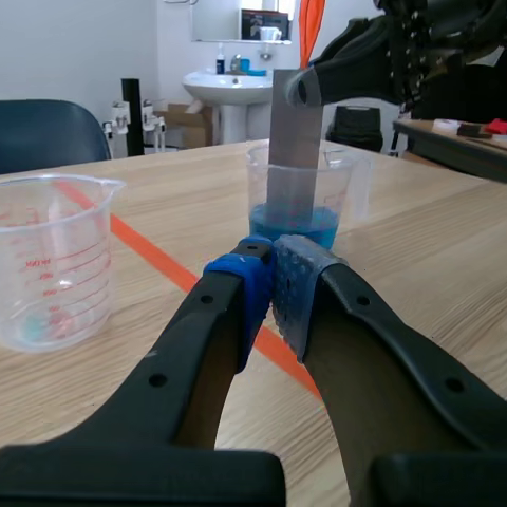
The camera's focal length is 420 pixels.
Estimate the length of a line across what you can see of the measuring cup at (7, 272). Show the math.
Actual size ≈ 10.4 cm
Edge pixels: (7, 181), (7, 346)
Size in the image = 346 - 181 = 165 px
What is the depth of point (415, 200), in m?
0.527
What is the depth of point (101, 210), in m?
0.223
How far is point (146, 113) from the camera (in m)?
2.007
